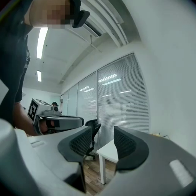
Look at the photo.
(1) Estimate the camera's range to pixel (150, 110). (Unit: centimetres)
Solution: 69.2
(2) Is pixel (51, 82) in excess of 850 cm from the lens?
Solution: no
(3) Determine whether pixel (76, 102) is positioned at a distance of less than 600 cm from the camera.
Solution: yes
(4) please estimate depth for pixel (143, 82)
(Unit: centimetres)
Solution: 82.7
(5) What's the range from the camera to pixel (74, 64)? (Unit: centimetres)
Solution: 297.8
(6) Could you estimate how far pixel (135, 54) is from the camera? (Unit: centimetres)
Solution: 93.0
